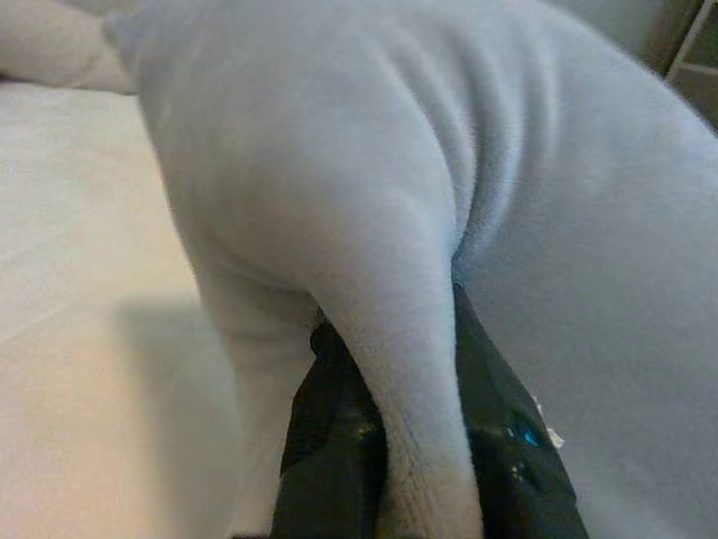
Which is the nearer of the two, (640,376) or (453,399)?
(453,399)

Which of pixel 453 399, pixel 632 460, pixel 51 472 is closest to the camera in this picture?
pixel 453 399

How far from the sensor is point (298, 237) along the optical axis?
0.216ft

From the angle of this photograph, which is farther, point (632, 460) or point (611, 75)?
point (611, 75)

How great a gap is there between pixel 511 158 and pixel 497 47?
0.94 inches

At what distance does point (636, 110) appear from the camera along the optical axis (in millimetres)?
106

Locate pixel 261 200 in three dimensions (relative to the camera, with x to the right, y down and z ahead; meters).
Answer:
(-0.015, -0.011, 0.070)

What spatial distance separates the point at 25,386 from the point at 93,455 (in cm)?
8.4

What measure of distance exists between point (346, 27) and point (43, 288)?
0.43 m

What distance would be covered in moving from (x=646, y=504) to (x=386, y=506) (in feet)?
0.18

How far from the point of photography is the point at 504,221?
0.327ft

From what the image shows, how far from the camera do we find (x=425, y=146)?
7.5 centimetres

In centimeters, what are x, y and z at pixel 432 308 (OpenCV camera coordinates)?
(0.9, 0.5, 6.1)

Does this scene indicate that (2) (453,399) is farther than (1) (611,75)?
No

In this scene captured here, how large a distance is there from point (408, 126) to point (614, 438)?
0.230 ft

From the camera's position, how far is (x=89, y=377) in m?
0.33

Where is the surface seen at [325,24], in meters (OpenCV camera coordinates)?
(-0.007, -0.047, 0.086)

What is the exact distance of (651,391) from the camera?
0.09 meters

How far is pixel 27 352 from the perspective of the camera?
343mm

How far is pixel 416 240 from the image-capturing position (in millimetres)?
63

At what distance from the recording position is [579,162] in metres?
0.10

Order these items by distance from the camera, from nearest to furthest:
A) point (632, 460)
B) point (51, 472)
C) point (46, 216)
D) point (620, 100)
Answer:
point (632, 460) → point (620, 100) → point (51, 472) → point (46, 216)

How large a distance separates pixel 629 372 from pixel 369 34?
0.08 metres
